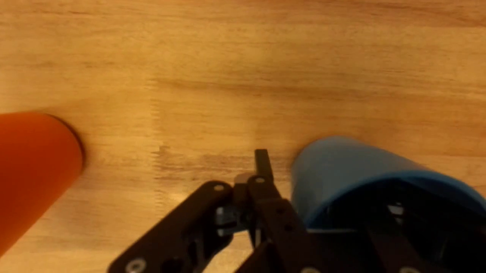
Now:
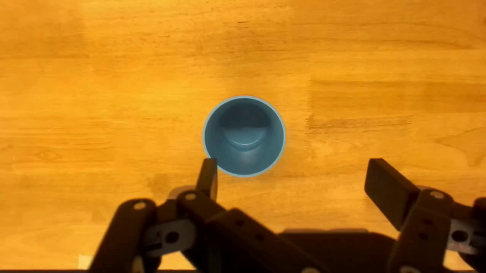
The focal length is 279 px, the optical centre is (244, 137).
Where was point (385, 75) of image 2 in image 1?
[303, 77]
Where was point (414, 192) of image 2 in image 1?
on the gripper
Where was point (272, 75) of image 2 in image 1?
[78, 66]
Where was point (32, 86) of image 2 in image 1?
out of view
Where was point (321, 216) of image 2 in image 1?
out of view
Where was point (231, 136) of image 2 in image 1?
hidden
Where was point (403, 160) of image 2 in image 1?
hidden
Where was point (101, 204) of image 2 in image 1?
out of view
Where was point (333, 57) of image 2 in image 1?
[196, 33]
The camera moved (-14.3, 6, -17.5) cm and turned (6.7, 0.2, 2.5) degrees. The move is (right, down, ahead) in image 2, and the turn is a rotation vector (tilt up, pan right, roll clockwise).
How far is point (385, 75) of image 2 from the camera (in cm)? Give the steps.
Same point in image 1: (303, 77)
Lens distortion: small
With the camera's turn undone = (303, 77) rotated by (-6.7, -0.2, -2.5) degrees = (299, 108)
Disparity in x = 299 − 385 = -86 px
Pixels from centre = 299 − 244 = 55 px
Depth = (focal length × move right − pixels from centre × move ahead) / disparity = (279 × (-14.3) − 55 × (-17.5)) / (-86) = (-3989.7 − (-962.5)) / (-86) = -3027.2 / (-86) = 35.2 cm
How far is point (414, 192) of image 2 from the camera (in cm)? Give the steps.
Same point in image 1: it moves with the camera, so can't triangulate
Depth by eye ≈ 12.6 cm
